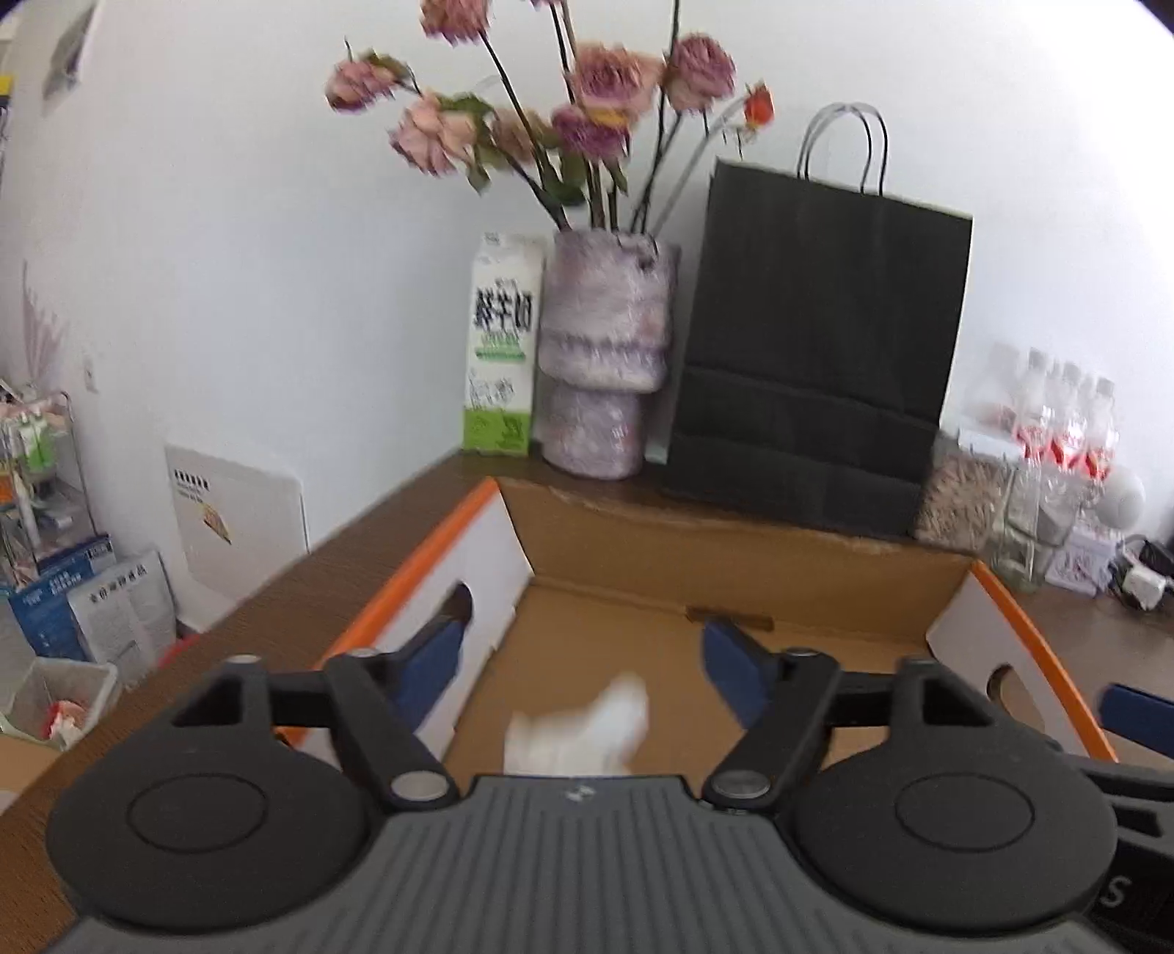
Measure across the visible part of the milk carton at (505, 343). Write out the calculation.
True size ≈ 7.2 cm
Edges: (467, 341), (536, 346)
Size in pixels = √((536 − 467)² + (346 − 341)²) = 69 px
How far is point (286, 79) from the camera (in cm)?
57.5
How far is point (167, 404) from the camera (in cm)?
86.8
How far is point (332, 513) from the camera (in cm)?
82.6
